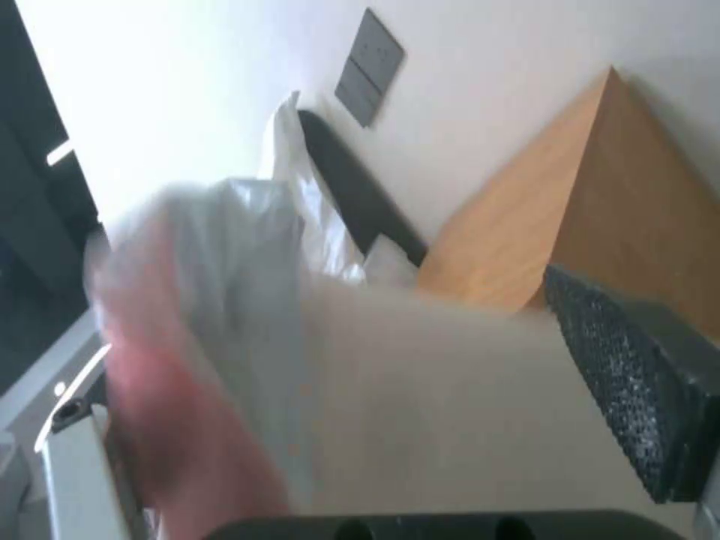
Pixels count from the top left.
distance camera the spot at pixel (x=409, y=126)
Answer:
approx. 32.0 in
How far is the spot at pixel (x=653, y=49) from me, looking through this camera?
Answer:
approx. 19.2 in
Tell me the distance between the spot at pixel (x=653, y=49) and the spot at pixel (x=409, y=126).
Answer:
approx. 17.1 in
